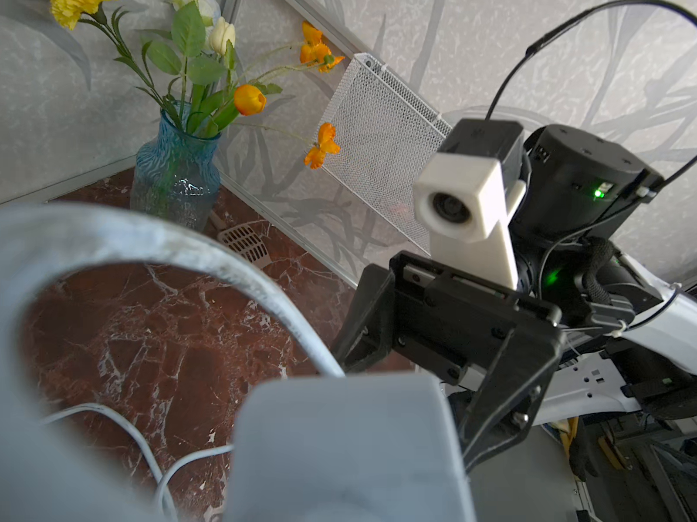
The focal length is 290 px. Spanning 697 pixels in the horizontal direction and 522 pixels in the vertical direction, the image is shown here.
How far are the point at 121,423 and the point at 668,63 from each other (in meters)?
0.90

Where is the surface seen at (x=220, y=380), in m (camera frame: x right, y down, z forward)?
(-0.191, 0.167, 0.433)

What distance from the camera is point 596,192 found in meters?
0.18

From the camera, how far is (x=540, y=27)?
471 mm

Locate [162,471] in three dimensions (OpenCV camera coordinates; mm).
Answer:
(-220, 233, 342)

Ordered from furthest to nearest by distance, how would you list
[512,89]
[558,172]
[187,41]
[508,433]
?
[512,89]
[187,41]
[558,172]
[508,433]

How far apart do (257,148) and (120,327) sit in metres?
0.47

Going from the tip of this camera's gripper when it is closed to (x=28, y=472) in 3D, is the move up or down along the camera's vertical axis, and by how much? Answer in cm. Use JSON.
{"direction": "up", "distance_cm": 2.3}

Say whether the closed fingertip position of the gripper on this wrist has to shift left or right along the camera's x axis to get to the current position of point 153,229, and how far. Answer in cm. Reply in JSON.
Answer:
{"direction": "left", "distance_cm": 3.2}

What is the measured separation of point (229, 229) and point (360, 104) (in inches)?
13.88

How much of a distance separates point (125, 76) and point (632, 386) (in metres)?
0.84

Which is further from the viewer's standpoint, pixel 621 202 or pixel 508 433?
pixel 621 202

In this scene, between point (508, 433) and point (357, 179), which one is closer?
point (508, 433)

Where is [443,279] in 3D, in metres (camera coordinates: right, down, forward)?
(0.058, 0.011, 0.180)

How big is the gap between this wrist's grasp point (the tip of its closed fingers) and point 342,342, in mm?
71

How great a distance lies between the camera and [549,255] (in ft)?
0.70

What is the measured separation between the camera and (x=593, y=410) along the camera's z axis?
1.260 ft

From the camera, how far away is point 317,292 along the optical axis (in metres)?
0.65

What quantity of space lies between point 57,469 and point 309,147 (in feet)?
2.29

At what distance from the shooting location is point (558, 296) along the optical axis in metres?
0.23

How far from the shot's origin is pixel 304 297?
0.62m

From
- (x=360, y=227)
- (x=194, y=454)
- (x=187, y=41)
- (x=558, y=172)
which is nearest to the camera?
(x=558, y=172)

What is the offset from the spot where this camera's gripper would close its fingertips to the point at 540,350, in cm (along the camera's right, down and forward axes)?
(9.0, -1.2, 4.1)

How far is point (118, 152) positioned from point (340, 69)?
1.505 feet

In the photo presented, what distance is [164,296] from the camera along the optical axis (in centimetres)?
45.7

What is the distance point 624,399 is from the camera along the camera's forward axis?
36.4cm

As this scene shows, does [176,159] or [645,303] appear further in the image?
[176,159]
